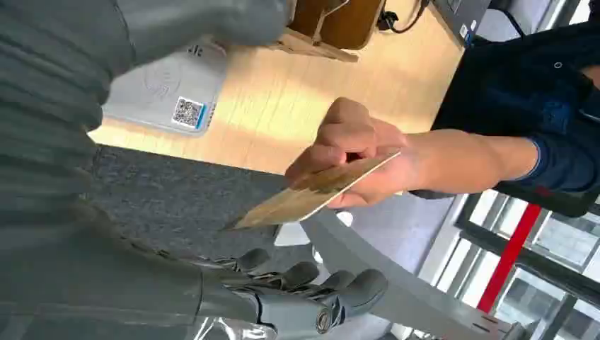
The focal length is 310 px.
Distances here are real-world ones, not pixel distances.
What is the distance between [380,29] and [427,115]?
0.243m

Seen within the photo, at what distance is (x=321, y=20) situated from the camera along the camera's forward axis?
0.646ft

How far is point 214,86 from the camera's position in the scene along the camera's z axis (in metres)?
0.267

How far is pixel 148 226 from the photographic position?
3.599 ft

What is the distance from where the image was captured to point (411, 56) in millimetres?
472

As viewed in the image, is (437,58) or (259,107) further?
(437,58)

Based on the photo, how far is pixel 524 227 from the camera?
120.5 cm

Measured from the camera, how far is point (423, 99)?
0.547m

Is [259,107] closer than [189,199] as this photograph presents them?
Yes

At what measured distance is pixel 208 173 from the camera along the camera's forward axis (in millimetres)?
1168

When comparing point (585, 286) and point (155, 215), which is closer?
point (155, 215)

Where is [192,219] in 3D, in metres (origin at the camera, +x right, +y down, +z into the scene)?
(-0.427, 0.186, 1.209)

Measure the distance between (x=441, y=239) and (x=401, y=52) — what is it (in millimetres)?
3145

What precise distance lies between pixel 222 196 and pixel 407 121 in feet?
2.934

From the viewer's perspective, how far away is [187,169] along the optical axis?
1.103 metres

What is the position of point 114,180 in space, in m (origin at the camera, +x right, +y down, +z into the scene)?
(-0.582, 0.025, 0.953)

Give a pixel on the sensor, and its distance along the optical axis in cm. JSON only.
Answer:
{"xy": [166, 93], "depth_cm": 24.1}

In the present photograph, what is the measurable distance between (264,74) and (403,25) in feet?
0.783
